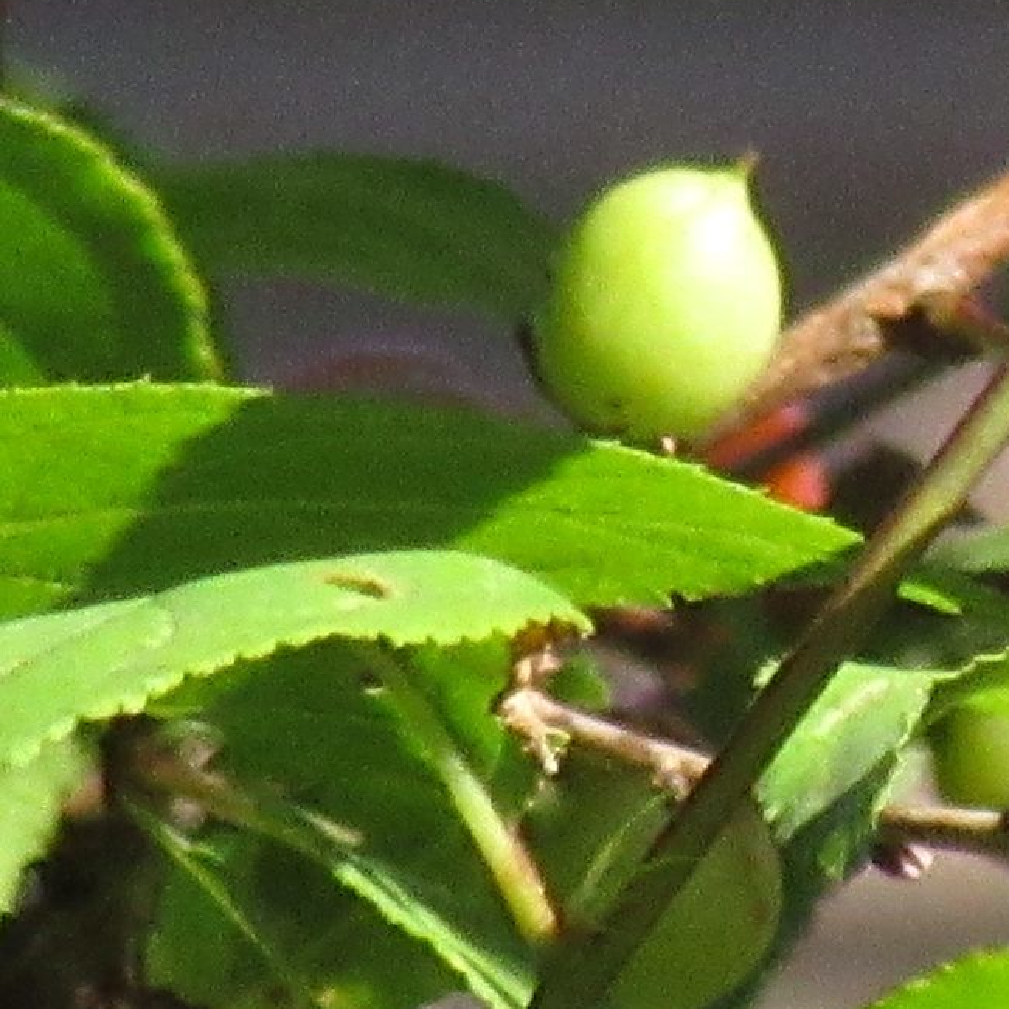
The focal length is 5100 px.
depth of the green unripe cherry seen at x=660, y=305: 17 centimeters
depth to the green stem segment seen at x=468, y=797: 16 centimeters
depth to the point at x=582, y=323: 17 centimeters
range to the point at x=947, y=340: 18 centimeters
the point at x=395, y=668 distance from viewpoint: 16 centimeters
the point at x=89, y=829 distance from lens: 17 centimeters
